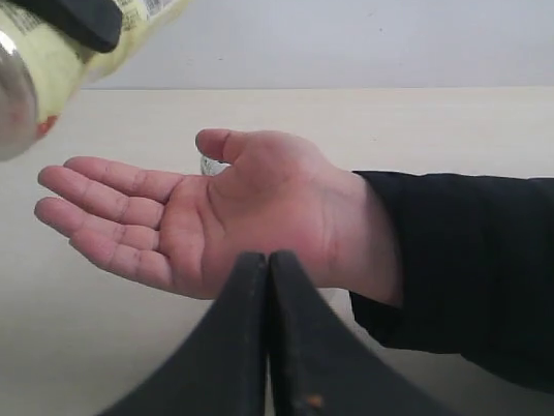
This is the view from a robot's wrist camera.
Operator: would 1.7 centimeters of forward travel leave the gripper short of the yellow bottle at (30, 55)
A) No B) Yes
Robot: B
Operator: To point directly at the yellow bottle at (30, 55), which way does the arm need to shift in the wrist camera view, upward or downward?
A) up B) down
Robot: A
Operator: Looking at the image, how far left or right of the fingertips is the yellow bottle at (30, 55)?
A) 6.2 centimeters to the right B) 6.2 centimeters to the left
Robot: B
